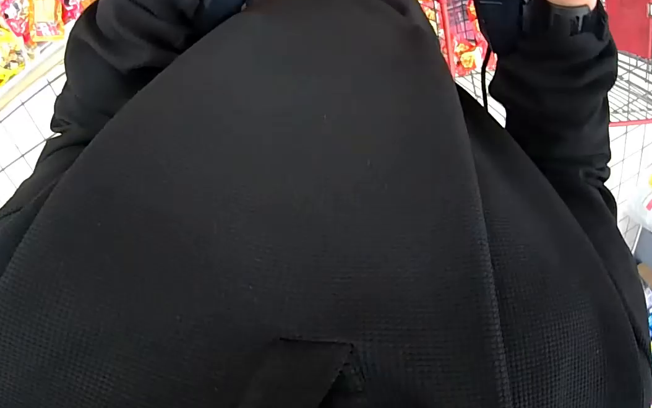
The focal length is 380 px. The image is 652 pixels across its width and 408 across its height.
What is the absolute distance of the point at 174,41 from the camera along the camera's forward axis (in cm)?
23.8

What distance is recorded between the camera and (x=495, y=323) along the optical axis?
0.452ft

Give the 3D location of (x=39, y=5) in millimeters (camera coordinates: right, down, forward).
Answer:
(-439, -287, 397)

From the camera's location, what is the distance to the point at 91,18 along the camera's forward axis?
216mm

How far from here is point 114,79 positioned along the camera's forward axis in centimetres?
23.1

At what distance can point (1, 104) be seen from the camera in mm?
613

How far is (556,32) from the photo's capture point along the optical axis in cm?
20.4

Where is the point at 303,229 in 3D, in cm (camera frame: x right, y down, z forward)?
(-0.9, 1.1, 16.4)

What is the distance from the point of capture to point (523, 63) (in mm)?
245

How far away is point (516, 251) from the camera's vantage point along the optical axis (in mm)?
179

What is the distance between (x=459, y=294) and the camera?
14.4 centimetres
